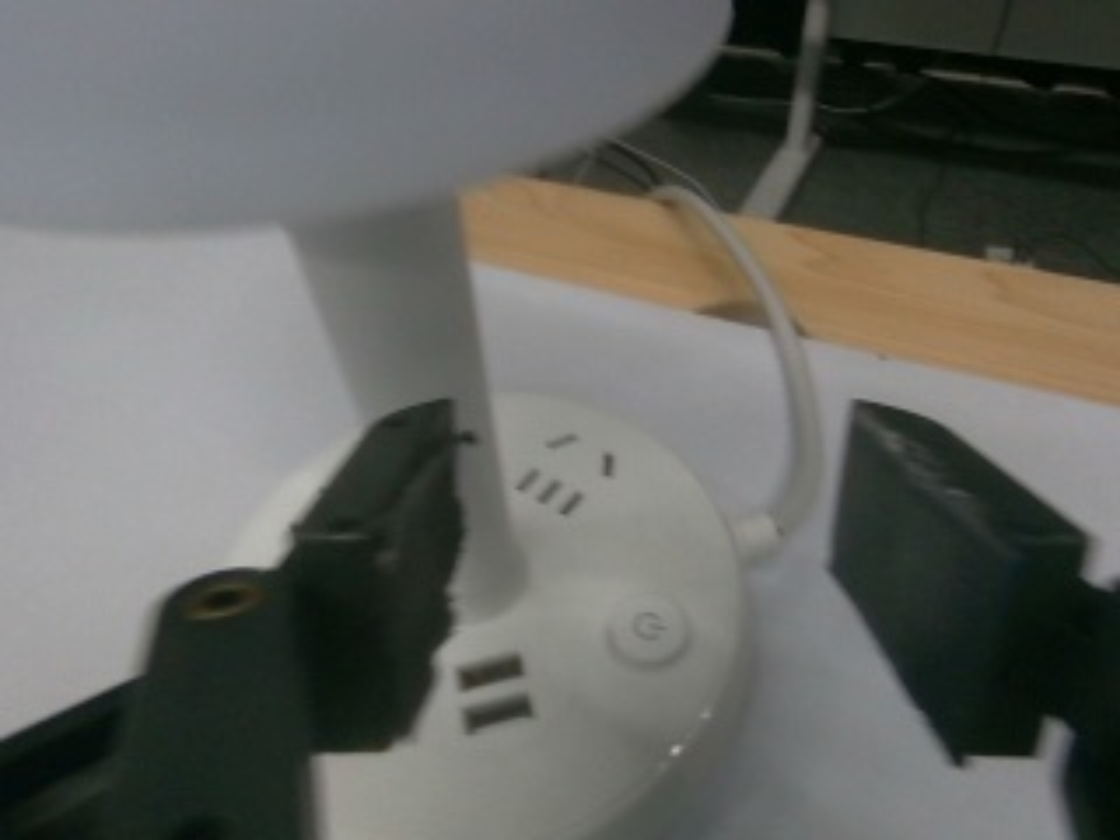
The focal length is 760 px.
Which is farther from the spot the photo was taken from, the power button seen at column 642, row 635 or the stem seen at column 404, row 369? The power button is the farther one.
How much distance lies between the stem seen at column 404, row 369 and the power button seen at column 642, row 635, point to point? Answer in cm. It's about 7.6 centimeters.
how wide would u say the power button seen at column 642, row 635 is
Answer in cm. Just about 1.6 centimeters.
